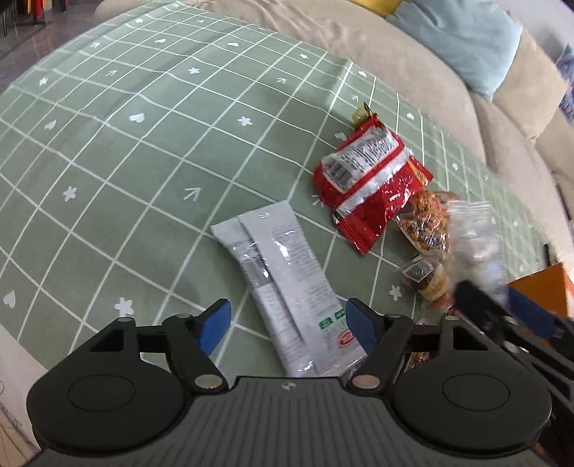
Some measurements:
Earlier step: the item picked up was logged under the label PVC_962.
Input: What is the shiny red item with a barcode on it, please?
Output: A snack packet
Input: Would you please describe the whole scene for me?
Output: A green cloth with white lines and small motifs covers a surface, with a light grey-green rectangular item lying in the middle. A red packet and several other small wrapped items lie to the right, and cushions are visible at the upper right. Black gripper parts fill the bottom edge of the view.
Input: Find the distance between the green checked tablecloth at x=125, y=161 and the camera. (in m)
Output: 0.188 m
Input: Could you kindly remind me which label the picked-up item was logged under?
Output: The picked-up item was logged under the label PVC_962.
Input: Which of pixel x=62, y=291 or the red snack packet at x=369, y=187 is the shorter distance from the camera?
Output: pixel x=62, y=291
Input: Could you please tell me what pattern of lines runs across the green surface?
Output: A white checked grid
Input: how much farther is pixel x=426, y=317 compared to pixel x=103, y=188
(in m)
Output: 0.048 m
